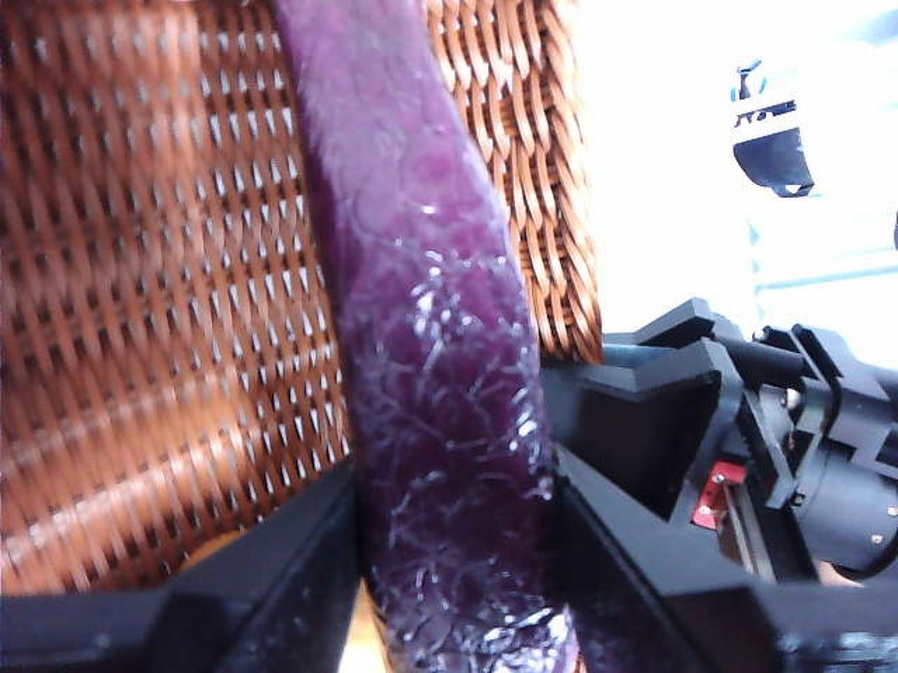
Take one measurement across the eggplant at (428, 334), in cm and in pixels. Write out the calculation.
Physical span ≈ 2.8 cm
Edges: (343, 349), (529, 318)
Span in pixels = sqrt((529 - 343)^2 + (349 - 318)^2) = 189 px
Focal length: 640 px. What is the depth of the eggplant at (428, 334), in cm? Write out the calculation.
Depth = focal length * physical span / span in pixels = 640 * 2.8 / 189 = 9.5 cm
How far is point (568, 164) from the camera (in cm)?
22.0
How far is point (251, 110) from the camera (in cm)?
20.4
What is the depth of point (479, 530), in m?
0.092
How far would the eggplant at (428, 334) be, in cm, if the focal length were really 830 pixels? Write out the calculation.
Depth = focal length * physical span / span in pixels = 830 * 2.8 / 189 = 12.3 cm
